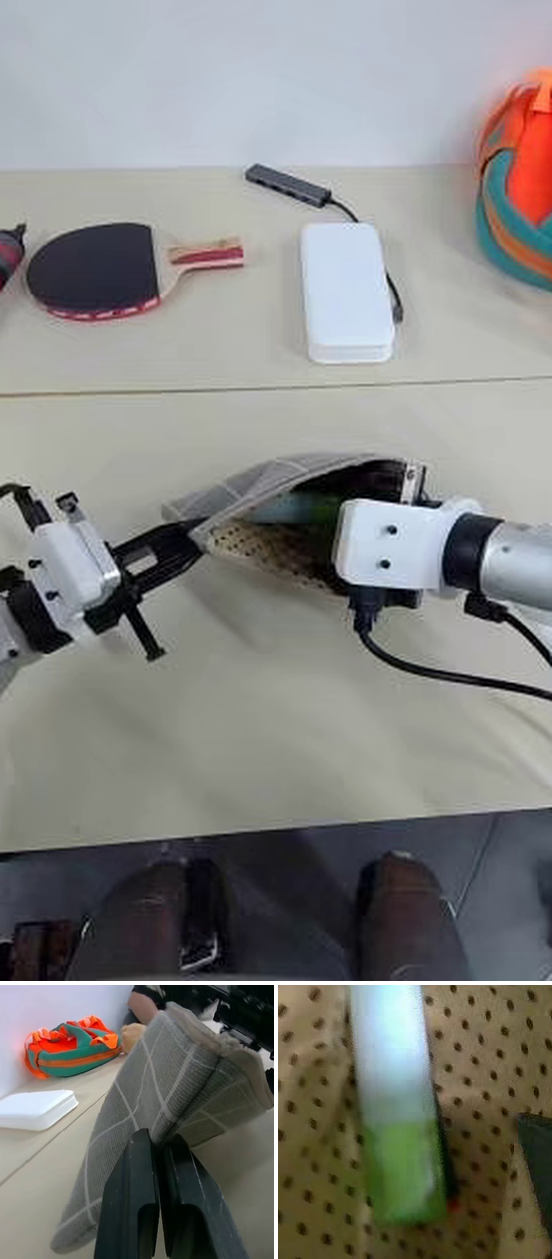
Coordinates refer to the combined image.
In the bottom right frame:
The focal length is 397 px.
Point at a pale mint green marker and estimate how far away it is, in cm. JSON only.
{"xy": [395, 1115], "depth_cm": 13.3}
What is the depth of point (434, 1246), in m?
0.142
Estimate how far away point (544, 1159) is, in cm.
8.8
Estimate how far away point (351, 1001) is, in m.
0.133
